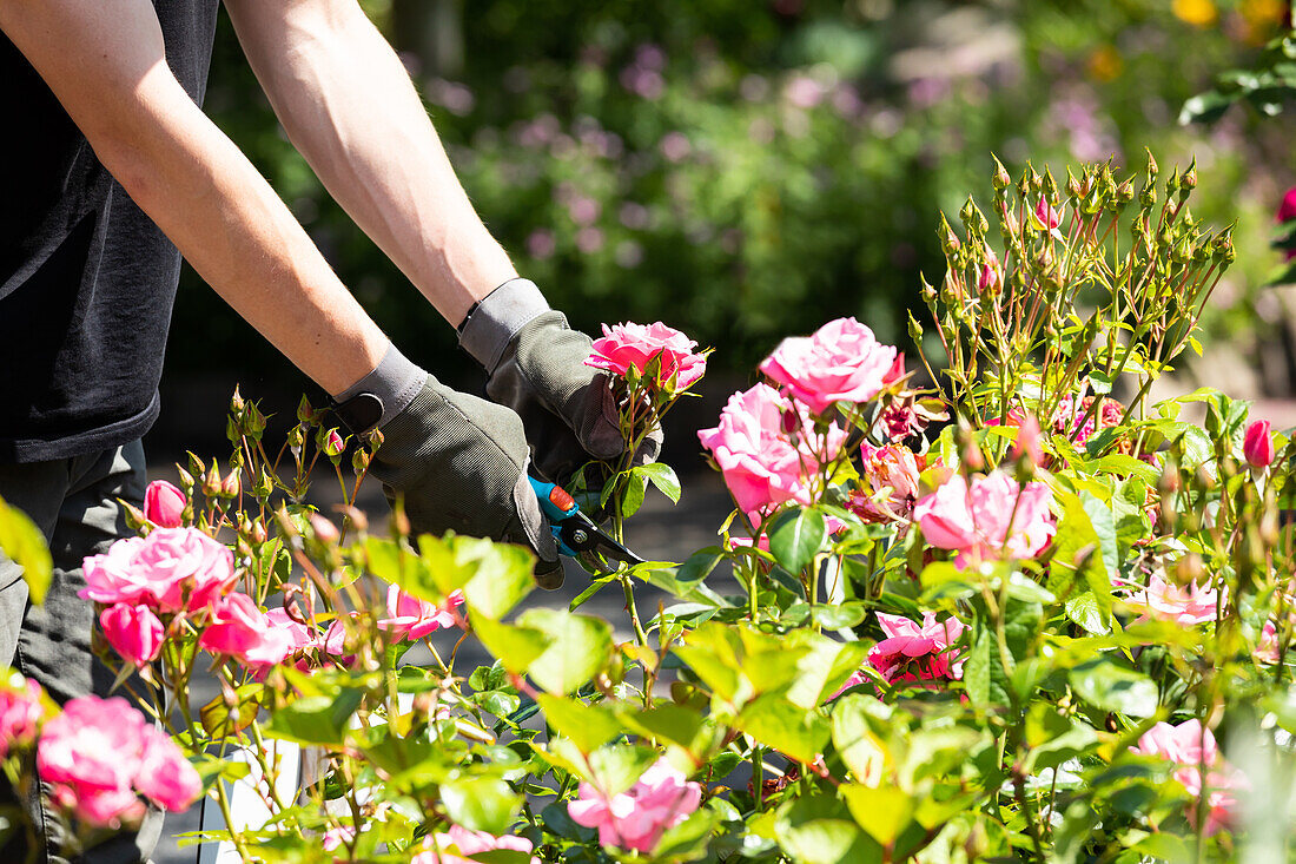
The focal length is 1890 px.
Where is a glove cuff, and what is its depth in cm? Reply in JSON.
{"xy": [379, 394], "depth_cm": 124.9}
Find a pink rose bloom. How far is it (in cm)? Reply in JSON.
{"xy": [160, 571], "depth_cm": 90.8}
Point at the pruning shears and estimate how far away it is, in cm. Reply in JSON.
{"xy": [577, 526], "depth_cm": 124.6}
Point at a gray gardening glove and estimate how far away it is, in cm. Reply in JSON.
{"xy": [451, 459], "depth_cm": 124.8}
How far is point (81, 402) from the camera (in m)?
1.376
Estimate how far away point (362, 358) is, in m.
1.240
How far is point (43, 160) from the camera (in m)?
1.329
